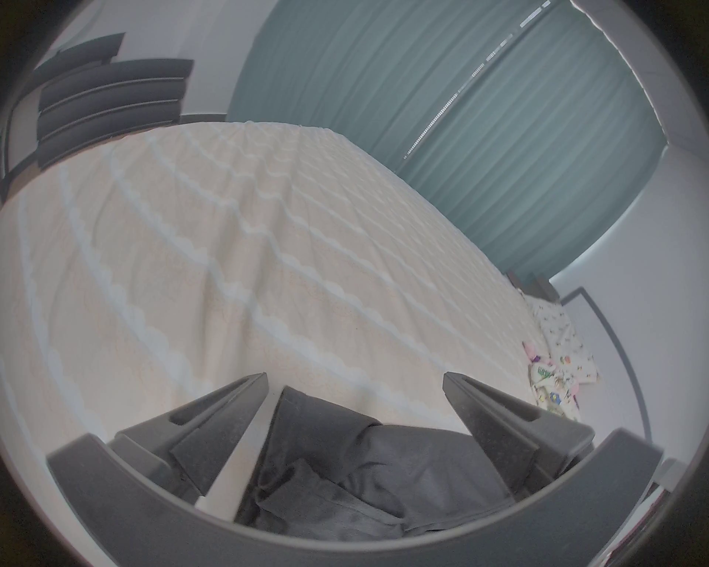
* **viewer distance to the point at (333, 121):** 1.166 m
* **the point at (266, 230) range from camera:** 0.207 m
* **direct distance the point at (357, 308)–the point at (253, 246):** 0.131 m
